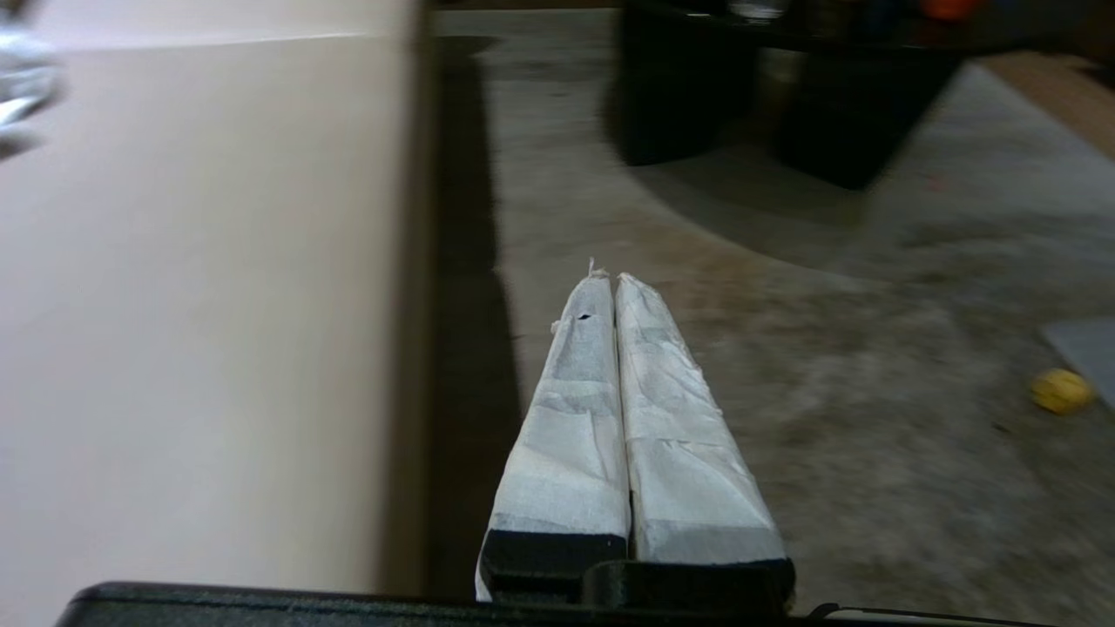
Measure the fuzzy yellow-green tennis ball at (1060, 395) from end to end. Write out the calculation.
Actual size ≈ 6.9 cm
Endpoints: (1053, 412), (1071, 372)
Size in pixels = √((1071 - 1053)² + (412 - 372)²) = 44 px
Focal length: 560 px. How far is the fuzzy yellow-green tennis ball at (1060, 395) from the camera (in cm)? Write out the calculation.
Depth = focal length × actual size / size in pixels = 560 × 6.9 / 44 = 87.8 cm
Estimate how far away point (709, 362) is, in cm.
93.5
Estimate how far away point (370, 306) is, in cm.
41.3
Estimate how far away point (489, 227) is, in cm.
114.6
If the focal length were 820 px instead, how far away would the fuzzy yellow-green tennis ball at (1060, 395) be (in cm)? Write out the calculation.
Depth = focal length × actual size / size in pixels = 820 × 6.9 / 44 = 128.6 cm
